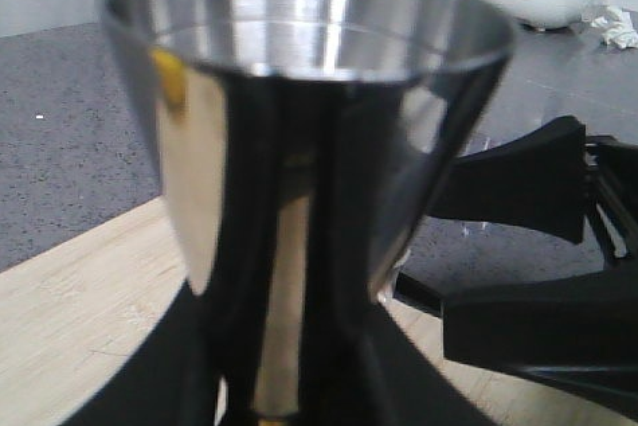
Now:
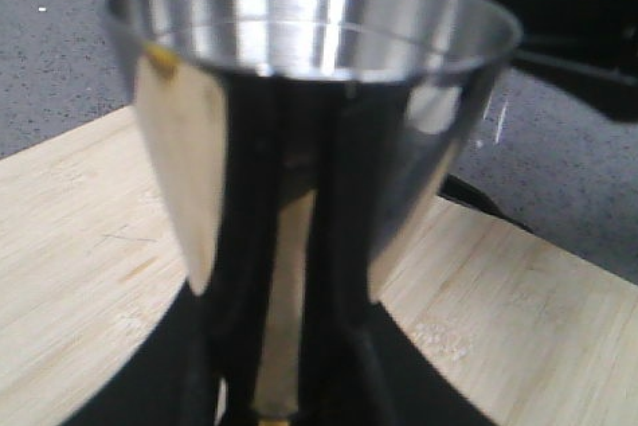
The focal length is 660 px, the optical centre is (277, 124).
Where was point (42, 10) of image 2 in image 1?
[39, 117]
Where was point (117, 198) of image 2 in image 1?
[104, 312]
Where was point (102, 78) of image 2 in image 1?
[94, 186]
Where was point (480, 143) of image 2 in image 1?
[451, 247]
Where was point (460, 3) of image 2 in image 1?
moved
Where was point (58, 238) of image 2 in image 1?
[47, 355]
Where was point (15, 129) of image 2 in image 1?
[10, 240]
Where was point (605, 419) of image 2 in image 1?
out of view
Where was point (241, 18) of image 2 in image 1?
moved
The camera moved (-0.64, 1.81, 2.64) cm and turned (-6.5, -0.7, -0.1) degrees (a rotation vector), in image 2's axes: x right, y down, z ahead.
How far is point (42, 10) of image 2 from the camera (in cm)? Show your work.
Same point in image 1: (39, 117)
Lens distortion: small
With the camera's turn undone = (39, 117) rotated by (6.5, 0.7, 0.1) degrees = (46, 41)
Shift in y = 41 - 10 = 31 px
Pixels from centre = 41 - 124 = -83 px
Depth = (focal length * move down - pixels from centre * move ahead) / shift = (660 * 1.81 - (-83) * 2.64) / 31 = (1194.6 - (-219.12)) / 31 = 1413.72 / 31 = 45.6 cm
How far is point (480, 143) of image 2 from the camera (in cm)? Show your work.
Same point in image 1: (451, 247)
Lens distortion: small
With the camera's turn undone = (451, 247) rotated by (6.5, 0.7, 0.1) degrees = (457, 171)
Shift in y = 171 - 143 = 28 px
Pixels from centre = 171 - 124 = 47 px
Depth = (focal length * move down - pixels from centre * move ahead) / shift = (660 * 1.81 - 47 * 2.64) / 28 = (1194.6 - 124.08) / 28 = 1070.52 / 28 = 38.2 cm
